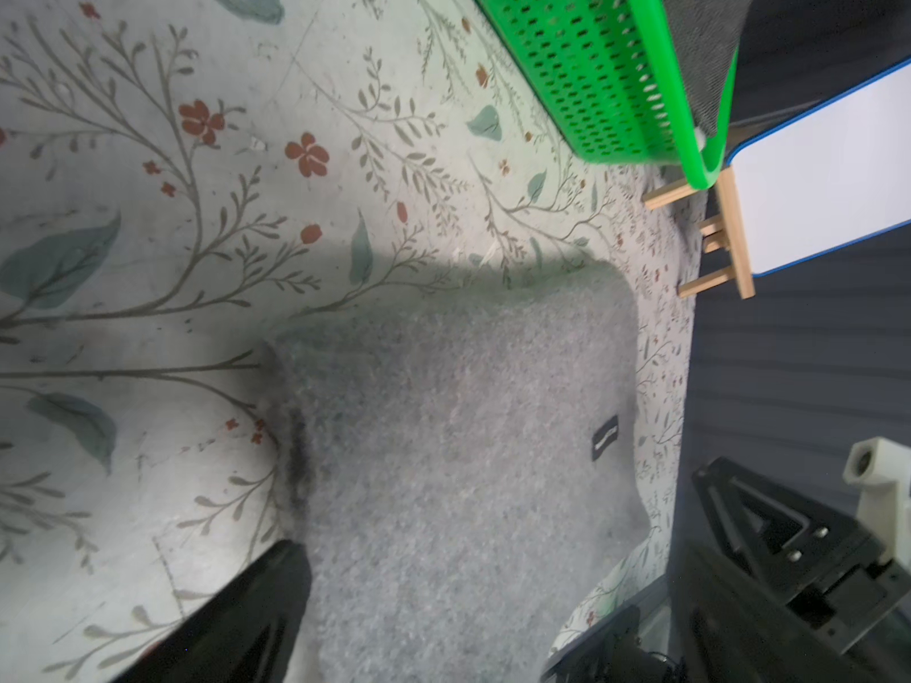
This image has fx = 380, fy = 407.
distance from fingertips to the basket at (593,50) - 0.238 m
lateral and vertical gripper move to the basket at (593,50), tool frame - right by 0.060 m; up by 0.126 m
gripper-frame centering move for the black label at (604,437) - right by 0.092 m; down by 0.106 m
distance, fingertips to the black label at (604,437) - 0.218 m
